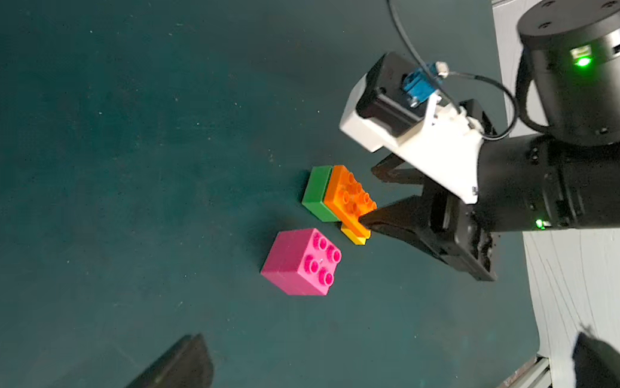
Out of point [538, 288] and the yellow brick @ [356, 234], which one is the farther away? The farther one is point [538, 288].
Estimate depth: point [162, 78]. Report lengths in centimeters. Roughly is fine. 26 cm.
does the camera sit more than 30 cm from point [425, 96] No
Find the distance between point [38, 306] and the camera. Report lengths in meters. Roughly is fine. About 0.22 m from the camera.
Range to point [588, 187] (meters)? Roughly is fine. Estimated at 0.19 m.
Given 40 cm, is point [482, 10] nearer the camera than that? No
